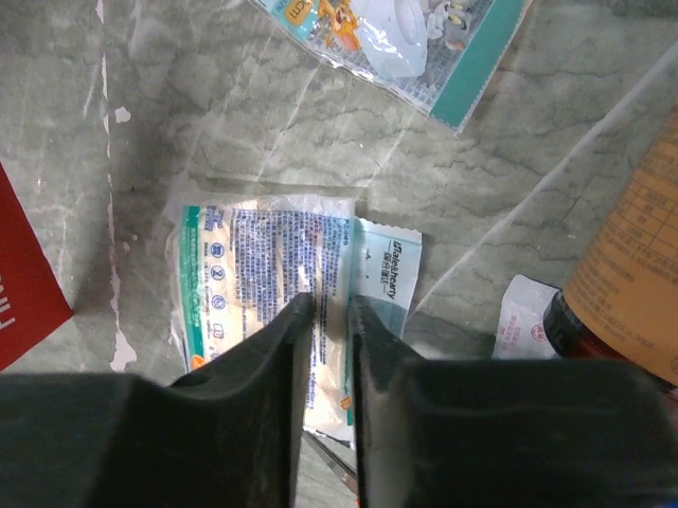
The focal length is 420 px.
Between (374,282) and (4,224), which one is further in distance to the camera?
(4,224)

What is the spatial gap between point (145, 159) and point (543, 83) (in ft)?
0.488

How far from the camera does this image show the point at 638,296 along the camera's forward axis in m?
0.081

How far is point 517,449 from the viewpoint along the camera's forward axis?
29mm

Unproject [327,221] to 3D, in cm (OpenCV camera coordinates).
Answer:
(-0.6, -1.0, 14.2)

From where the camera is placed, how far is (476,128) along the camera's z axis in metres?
0.118

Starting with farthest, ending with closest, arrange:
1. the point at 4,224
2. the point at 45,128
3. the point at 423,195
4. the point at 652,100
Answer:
the point at 45,128 > the point at 4,224 > the point at 423,195 > the point at 652,100

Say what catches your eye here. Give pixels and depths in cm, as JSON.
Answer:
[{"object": "brown bottle", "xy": [636, 265], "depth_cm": 8.1}, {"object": "bright picture packet", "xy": [424, 42], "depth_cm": 10.4}]

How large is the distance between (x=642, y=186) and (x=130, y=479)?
9.7 centimetres

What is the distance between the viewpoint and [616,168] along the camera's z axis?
0.108m

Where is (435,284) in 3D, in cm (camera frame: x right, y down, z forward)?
(3.0, 1.1, 13.9)

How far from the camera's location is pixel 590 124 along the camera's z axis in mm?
107

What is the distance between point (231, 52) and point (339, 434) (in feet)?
0.506

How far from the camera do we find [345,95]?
13.0 cm

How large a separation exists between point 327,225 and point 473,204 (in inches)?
1.88

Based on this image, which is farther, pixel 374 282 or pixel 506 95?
pixel 374 282

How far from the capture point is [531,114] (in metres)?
0.112

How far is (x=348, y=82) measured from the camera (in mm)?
128
